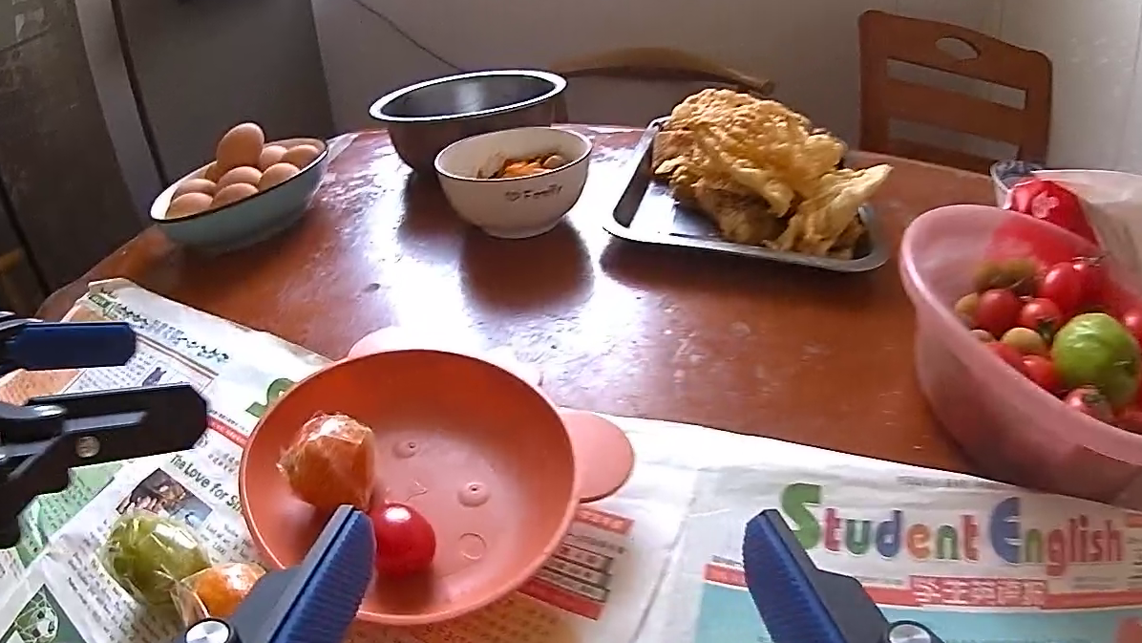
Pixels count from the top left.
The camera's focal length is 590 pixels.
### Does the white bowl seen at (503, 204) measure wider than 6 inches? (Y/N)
N

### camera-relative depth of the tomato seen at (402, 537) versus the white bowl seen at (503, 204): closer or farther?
Closer

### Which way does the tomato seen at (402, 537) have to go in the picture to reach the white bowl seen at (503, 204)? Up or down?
Up

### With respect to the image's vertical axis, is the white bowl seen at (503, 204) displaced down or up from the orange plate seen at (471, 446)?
Up

